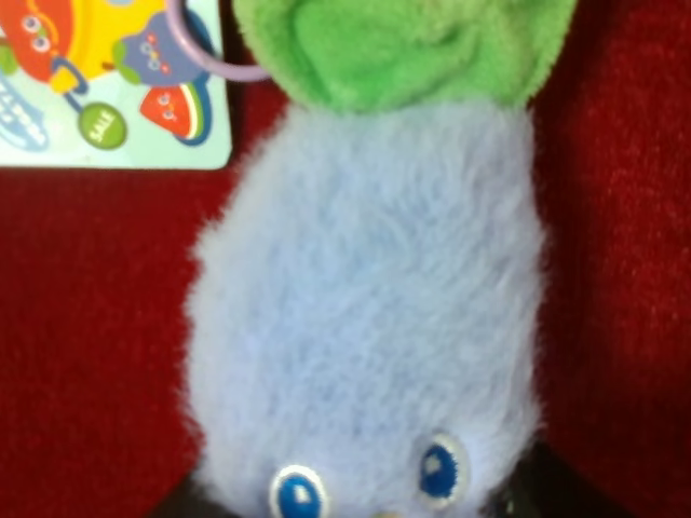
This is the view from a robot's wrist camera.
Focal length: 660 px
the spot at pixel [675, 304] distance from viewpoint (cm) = 13
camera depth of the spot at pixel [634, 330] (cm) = 13
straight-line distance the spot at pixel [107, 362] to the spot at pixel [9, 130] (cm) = 5
